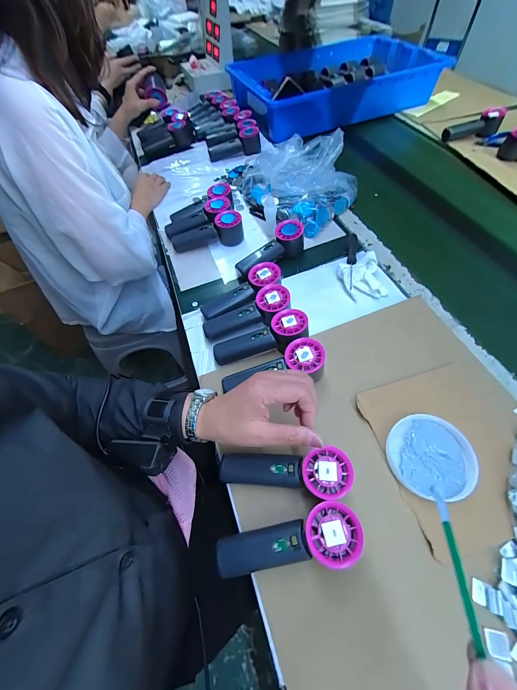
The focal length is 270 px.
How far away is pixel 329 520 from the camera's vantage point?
289mm

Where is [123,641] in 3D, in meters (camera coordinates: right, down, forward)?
(-0.087, 0.190, 0.176)

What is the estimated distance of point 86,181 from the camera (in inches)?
19.27

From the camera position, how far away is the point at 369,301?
497 millimetres

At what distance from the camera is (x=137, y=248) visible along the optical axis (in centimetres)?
58.5

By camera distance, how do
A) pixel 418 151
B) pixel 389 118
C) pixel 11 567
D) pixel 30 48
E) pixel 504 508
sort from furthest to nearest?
pixel 389 118, pixel 418 151, pixel 30 48, pixel 504 508, pixel 11 567

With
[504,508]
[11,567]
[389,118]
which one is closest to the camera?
[11,567]

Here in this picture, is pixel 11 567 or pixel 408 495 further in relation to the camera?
pixel 408 495

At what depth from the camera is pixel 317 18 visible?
1.171 metres

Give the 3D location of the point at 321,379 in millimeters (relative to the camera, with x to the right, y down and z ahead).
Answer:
(98, 53, 425)

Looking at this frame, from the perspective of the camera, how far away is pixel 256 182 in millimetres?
685

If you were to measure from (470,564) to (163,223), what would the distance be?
0.817 metres

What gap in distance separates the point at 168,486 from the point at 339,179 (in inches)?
27.80

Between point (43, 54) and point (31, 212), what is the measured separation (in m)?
0.242

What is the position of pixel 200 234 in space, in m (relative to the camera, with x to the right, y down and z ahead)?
(-0.128, -0.240, 0.599)

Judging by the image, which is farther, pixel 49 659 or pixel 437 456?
pixel 437 456

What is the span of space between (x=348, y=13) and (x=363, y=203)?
1.169 meters

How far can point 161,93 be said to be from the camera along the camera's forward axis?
30.00 inches

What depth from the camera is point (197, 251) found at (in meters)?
0.611

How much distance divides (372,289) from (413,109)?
88.3 centimetres

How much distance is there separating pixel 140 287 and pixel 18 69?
41.3cm

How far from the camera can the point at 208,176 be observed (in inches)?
31.60

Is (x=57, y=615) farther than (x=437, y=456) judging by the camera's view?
No
